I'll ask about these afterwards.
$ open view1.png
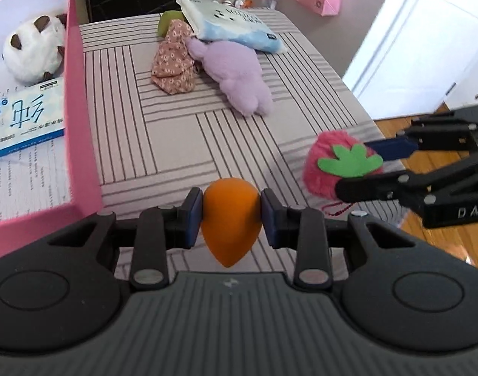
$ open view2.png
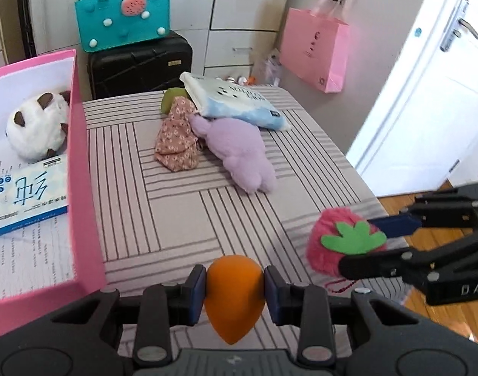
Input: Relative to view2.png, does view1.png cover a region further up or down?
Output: Down.
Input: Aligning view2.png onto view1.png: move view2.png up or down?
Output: Up.
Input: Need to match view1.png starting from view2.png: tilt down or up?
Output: Down.
